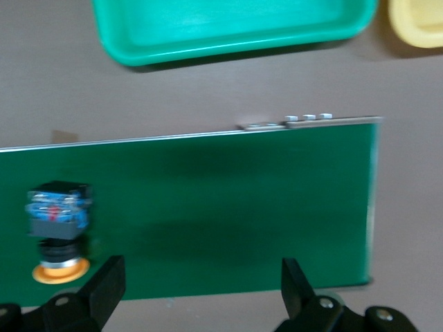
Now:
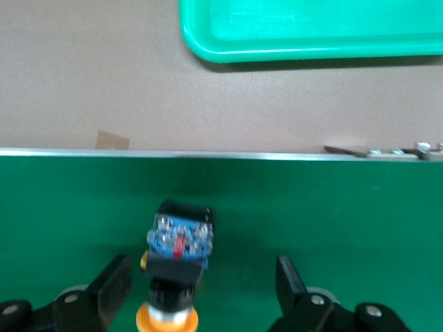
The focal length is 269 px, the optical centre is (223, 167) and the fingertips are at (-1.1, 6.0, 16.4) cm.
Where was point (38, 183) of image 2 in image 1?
out of view
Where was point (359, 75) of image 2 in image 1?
[258, 63]
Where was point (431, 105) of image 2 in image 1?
[320, 82]
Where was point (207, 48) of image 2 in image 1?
[124, 55]
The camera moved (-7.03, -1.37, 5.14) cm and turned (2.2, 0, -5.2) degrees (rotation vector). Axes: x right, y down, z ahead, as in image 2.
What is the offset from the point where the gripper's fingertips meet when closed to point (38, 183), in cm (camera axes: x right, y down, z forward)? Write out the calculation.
Same point in image 1: out of view, so can't triangulate
Depth by eye ≈ 17.2 cm
Right of the camera ≈ -12.0 cm
Down from the camera ≈ 1.1 cm
From the fingertips = (right, down, depth) - fingertips = (-12.0, 1.1, 17.2) - (-1.1, 6.0, 16.4) = (-10.9, -4.9, 0.8) cm
If I closed now, would that point be between the fingertips? no
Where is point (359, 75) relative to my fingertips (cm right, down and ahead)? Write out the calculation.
Same point in image 1: (258, 63)
Lens distortion: small
Corrected for the turn = (258, 63) rotated by (-2.2, 0, 5.2) degrees = (266, 78)
Parallax in x = 266 - 359 = -93 px
Pixels from centre = 266 - 223 = 43 px
Depth = (focal length * move right - pixels from centre * move ahead) / parallax = (269 * (-7.03) - 43 * 5.14) / (-93) = (-1891.07 - 221.02) / (-93) = -2112.09 / (-93) = 22.7 cm
Right of the camera ≈ 11.6 cm
Down from the camera ≈ -7.9 cm
From the fingertips = (right, down, depth) - fingertips = (11.6, -7.9, 22.7) - (-1.1, 6.0, 16.4) = (12.7, -13.9, 6.3) cm
If I closed now, would that point be between the fingertips? no
